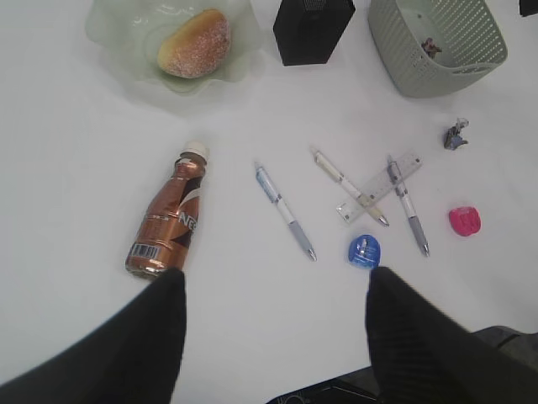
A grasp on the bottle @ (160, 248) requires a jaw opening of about 53 millimetres.
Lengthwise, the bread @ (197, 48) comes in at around 105 millimetres.
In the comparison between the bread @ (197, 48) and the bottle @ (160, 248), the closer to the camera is the bottle.
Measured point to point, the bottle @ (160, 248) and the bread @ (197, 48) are 261 millimetres apart.
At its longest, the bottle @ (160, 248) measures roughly 164 millimetres.
